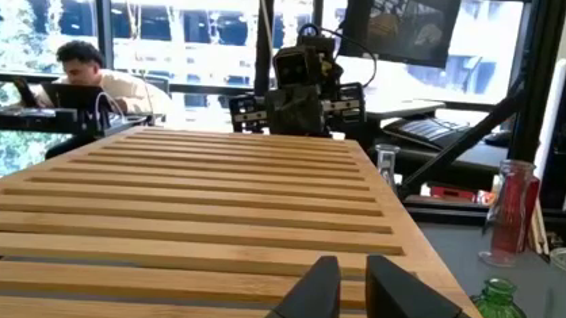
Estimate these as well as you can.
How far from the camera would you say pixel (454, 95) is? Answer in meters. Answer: 3.390
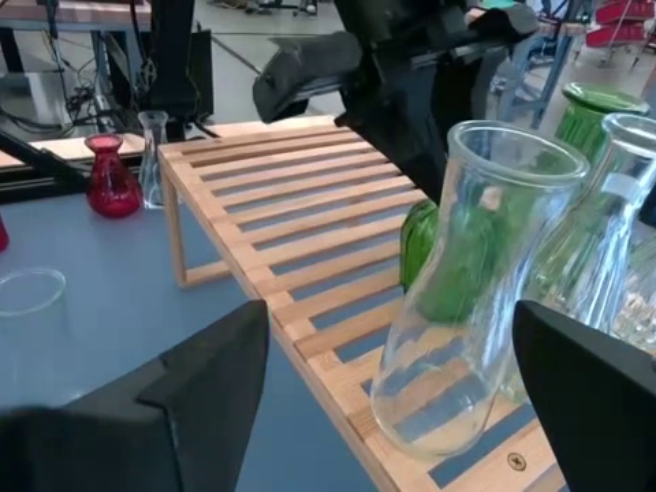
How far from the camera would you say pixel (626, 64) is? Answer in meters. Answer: 4.361
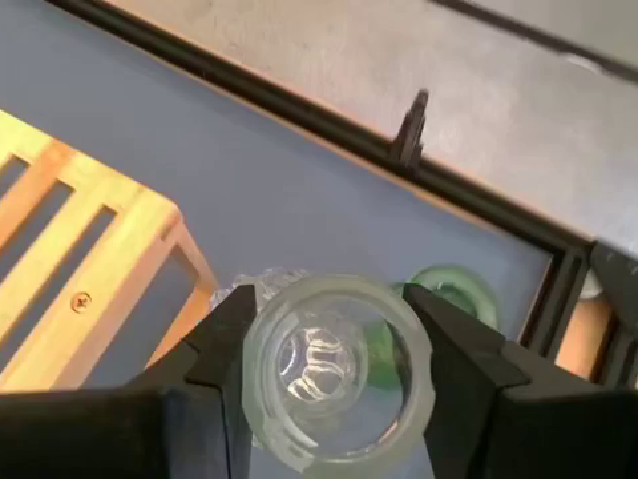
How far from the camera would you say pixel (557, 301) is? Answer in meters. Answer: 0.357
